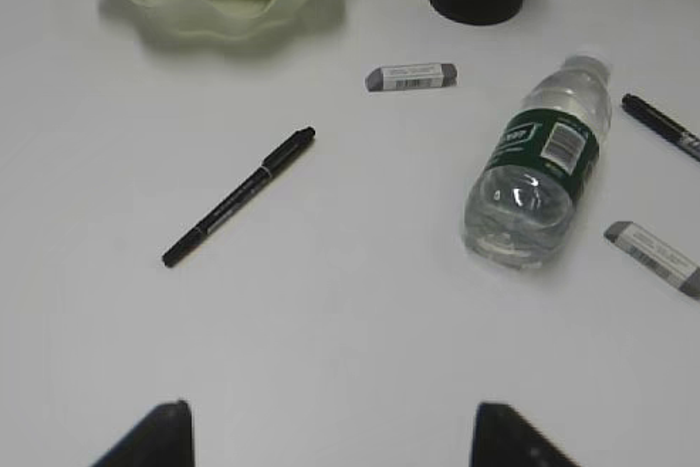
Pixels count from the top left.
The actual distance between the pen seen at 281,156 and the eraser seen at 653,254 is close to 0.24 m.
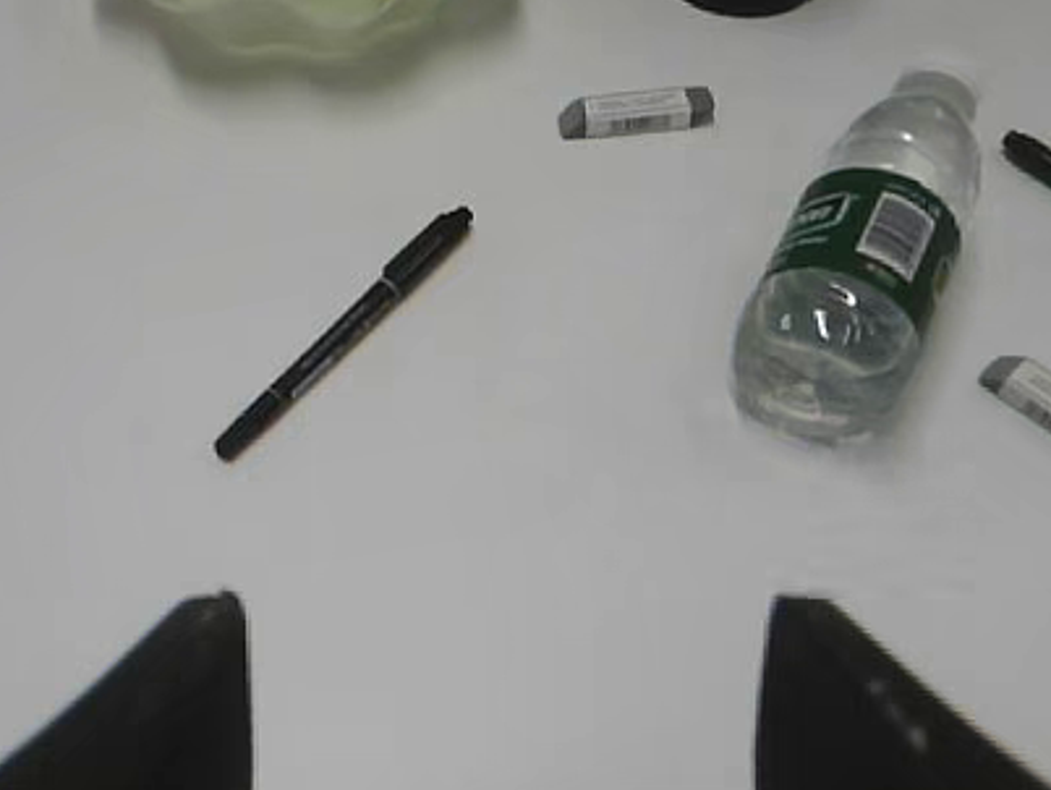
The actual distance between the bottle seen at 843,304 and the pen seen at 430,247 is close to 0.16 m.
